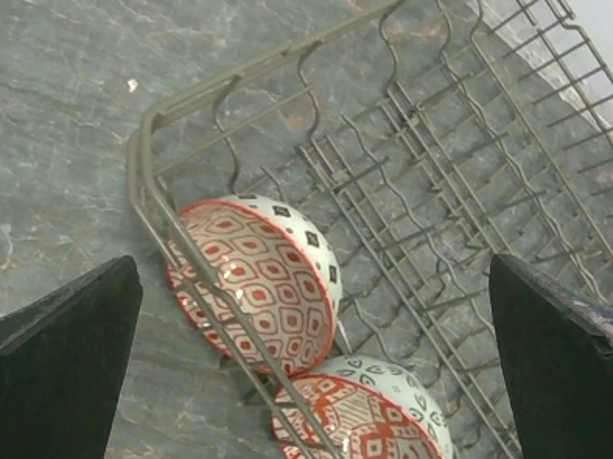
How far are the pincers' tips from the red-patterned bowl at pixel <277, 287>? Answer: 0.207 metres.
